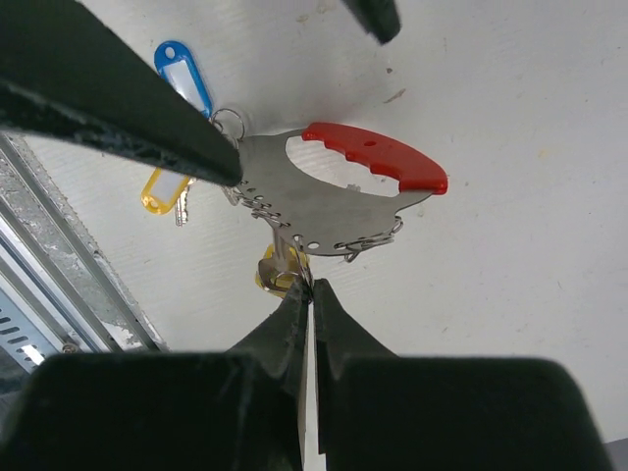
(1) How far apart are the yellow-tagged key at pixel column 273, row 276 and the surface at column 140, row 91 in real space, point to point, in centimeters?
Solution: 8.8 centimeters
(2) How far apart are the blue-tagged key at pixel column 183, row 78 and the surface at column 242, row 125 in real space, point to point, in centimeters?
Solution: 4.3 centimeters
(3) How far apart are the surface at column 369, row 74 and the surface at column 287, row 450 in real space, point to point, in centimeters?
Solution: 22.4 centimeters
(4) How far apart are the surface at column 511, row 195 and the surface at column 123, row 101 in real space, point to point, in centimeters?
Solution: 28.8 centimeters
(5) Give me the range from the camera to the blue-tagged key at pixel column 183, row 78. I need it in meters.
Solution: 0.226 meters
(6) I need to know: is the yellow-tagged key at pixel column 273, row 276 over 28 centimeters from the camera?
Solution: no
